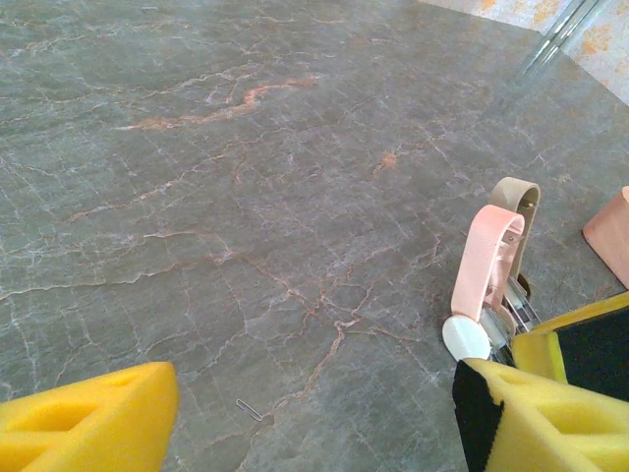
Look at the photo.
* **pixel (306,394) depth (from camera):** 16.5 centimeters
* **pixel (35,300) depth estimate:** 15.2 centimeters
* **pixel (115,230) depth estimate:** 18.2 centimeters
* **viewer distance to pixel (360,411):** 16.9 centimeters
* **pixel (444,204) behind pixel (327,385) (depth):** 11.3 centimeters
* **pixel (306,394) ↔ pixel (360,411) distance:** 2.5 centimeters
